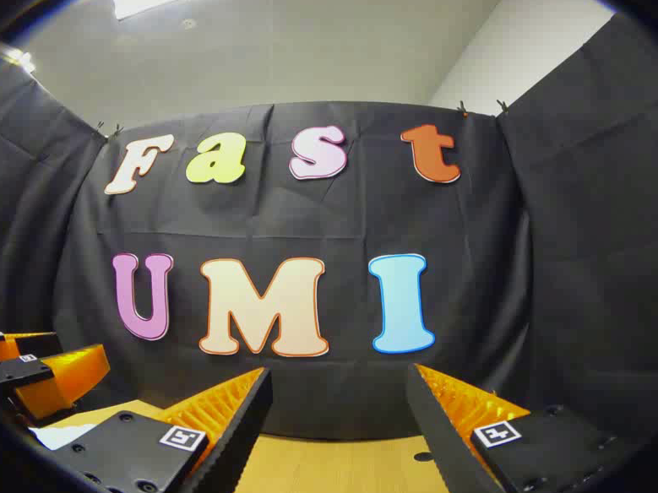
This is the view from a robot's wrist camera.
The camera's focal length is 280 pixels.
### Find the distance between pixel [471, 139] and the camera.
Approximately 90.8 centimetres

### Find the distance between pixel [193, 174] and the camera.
Approximately 86.2 centimetres

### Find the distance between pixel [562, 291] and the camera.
Approximately 62.2 centimetres

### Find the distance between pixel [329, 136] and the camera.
Approximately 90.6 centimetres

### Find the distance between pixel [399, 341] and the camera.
Approximately 69.5 centimetres

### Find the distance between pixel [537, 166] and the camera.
Approximately 75.4 centimetres

